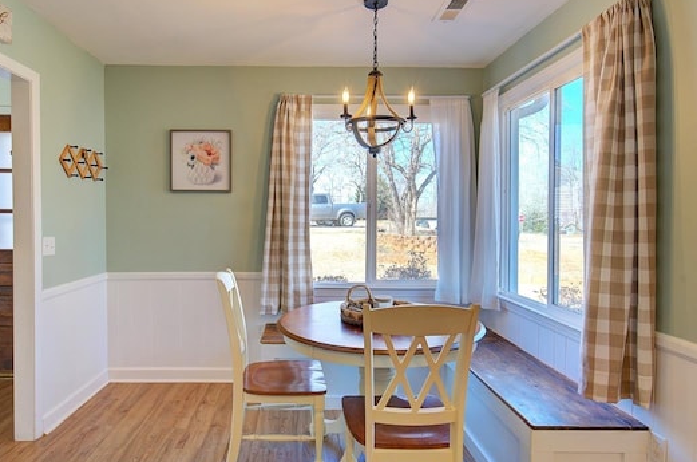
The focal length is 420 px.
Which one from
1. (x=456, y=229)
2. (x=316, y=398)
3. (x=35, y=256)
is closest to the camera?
(x=316, y=398)

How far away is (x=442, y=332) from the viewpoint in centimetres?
159

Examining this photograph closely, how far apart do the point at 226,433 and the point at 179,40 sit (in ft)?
8.48

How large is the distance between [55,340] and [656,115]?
347 centimetres

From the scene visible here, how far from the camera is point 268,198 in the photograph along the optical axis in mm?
3291

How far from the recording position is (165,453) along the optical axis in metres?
2.44

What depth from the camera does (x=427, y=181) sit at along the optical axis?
3.42 metres

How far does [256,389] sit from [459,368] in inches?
41.1

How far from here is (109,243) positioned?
3.41 metres

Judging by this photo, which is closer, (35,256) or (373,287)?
(35,256)

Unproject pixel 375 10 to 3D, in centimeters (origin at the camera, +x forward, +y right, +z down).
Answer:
(237, 15, -125)

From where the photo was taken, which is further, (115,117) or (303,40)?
(115,117)

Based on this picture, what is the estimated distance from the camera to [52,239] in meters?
2.71

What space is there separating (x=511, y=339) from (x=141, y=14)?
314 centimetres

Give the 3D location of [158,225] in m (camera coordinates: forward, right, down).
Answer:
(3.40, -1.51, -0.04)

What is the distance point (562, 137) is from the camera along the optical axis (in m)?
2.46

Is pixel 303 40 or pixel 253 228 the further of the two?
pixel 253 228

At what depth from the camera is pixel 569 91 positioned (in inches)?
93.2

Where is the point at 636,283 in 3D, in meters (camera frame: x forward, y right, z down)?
(1.71, 1.17, 0.21)

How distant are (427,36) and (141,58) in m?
2.14

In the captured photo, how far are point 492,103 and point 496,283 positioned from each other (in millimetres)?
1312

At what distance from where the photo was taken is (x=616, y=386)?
173cm

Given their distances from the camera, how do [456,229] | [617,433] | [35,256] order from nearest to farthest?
1. [617,433]
2. [35,256]
3. [456,229]
